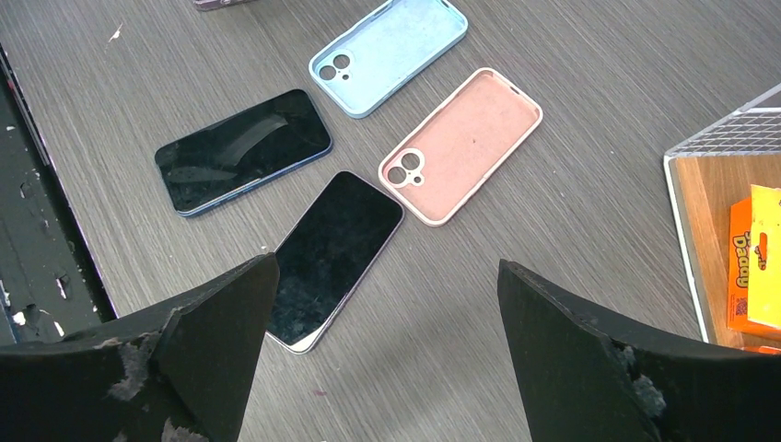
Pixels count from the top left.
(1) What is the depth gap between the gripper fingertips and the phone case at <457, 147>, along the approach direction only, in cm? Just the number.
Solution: 19.5
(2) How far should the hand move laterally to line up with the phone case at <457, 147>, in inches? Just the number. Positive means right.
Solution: +2.4
